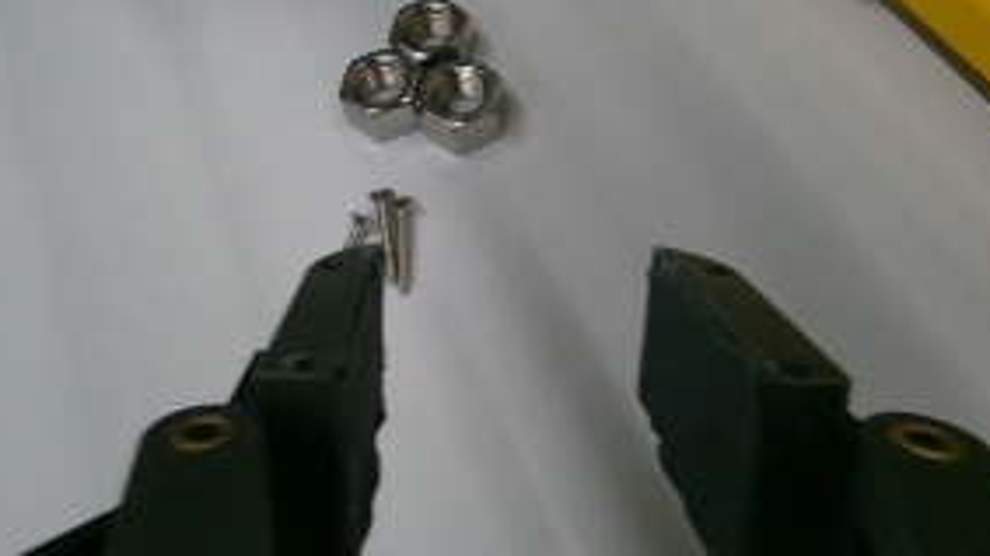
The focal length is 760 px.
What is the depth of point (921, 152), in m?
0.179
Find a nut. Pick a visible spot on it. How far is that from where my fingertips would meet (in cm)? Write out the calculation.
Where the fingertips would meet: pixel (501, 293), depth ≈ 11.2 cm
Nut: pixel (460, 99), depth ≈ 20.2 cm
Forward = object depth − fingertip depth = 20.2 − 11.2 = 9.0 cm
Right of the fingertips ≈ -0.4 cm
Down from the fingertips ≈ -4.6 cm
Distance = √(forward² + right² + down²) = √(9.0² + (-0.4)² + (-4.6)²) = 10.1 cm
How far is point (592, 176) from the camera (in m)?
0.192
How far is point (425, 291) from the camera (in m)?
0.185
